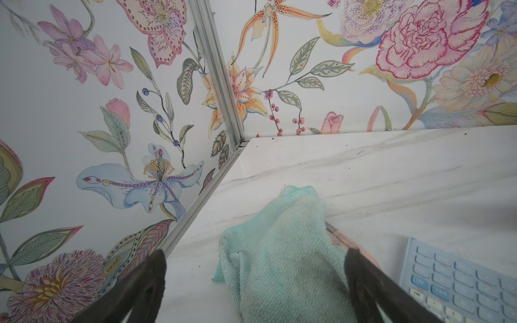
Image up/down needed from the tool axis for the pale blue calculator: down
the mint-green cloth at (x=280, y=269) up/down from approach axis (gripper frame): down by 6.1 centimetres
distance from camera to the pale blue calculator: 14.6 centimetres
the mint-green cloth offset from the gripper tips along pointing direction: 3.5 centimetres
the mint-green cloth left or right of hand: right
